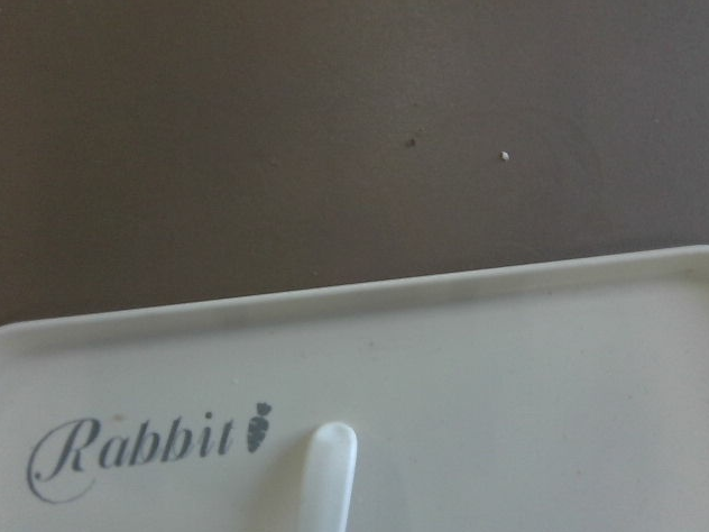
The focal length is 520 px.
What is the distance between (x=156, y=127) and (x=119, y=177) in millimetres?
25

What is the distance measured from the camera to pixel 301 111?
0.209 metres

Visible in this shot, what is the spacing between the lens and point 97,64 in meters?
0.214

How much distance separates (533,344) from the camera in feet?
0.622

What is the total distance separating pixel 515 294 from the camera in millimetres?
193

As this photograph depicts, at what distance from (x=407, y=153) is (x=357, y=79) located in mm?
38

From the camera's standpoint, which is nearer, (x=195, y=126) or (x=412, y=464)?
(x=412, y=464)

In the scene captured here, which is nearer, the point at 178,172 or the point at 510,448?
the point at 510,448

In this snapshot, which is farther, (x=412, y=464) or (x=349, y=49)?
(x=349, y=49)

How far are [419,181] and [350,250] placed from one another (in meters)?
0.039

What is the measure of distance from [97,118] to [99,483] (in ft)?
0.458

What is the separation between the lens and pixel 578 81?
0.691 feet

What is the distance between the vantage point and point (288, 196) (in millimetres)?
203

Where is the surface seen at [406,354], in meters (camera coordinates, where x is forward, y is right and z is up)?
(0.190, 0.019, -0.032)

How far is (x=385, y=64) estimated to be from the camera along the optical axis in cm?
21.3

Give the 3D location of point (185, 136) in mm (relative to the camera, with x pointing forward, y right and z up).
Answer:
(208, -68, 52)

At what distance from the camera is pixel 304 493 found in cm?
18.1

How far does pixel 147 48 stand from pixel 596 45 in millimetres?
186

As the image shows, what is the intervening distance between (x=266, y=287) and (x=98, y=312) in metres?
0.064

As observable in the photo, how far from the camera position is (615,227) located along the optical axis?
199 millimetres

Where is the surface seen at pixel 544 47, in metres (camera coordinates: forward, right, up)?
(0.214, 0.079, 0.090)
